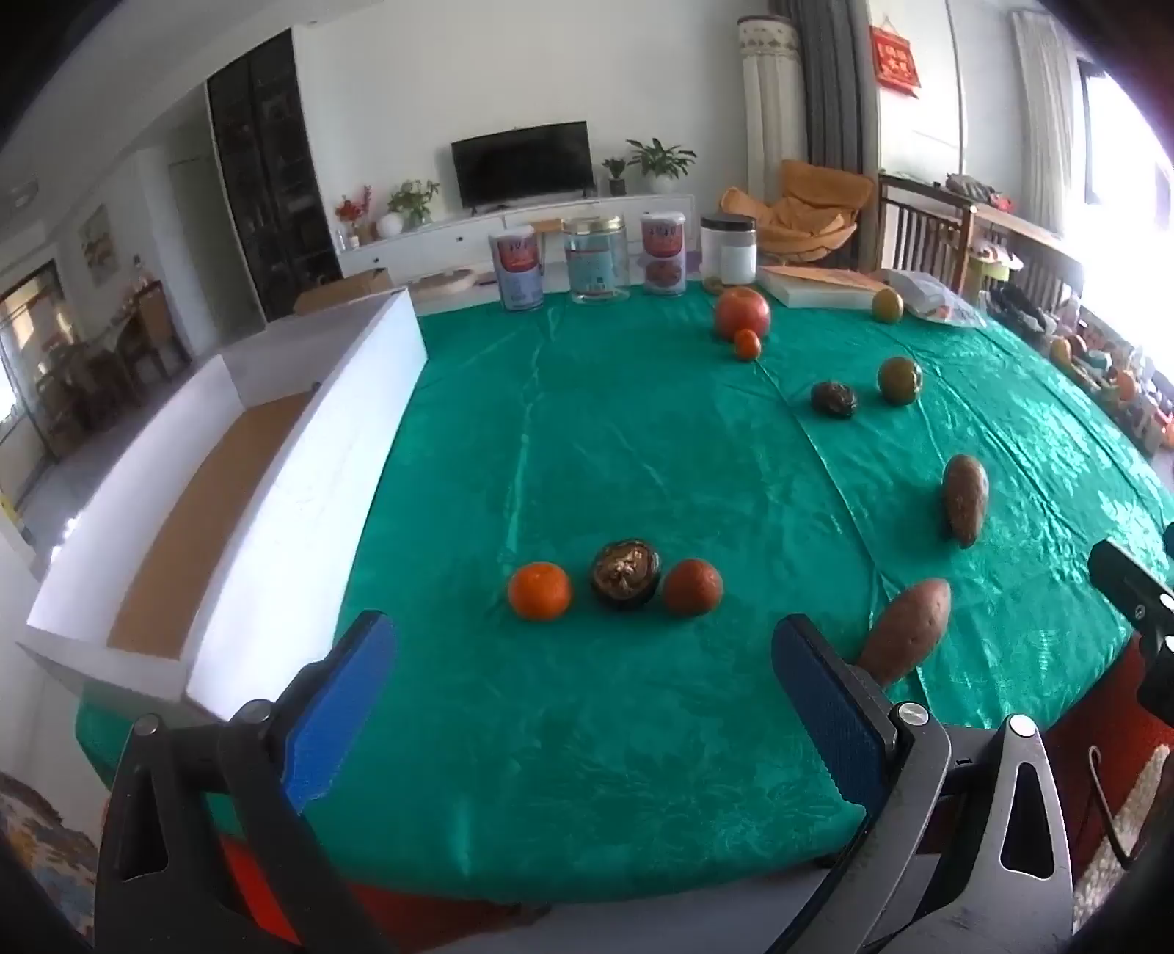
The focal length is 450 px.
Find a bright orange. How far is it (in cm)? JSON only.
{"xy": [540, 591], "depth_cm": 23.8}
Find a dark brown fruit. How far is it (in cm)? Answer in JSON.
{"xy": [915, 621], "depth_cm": 17.6}
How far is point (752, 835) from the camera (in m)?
0.15
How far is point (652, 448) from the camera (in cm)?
35.6
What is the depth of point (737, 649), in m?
0.22
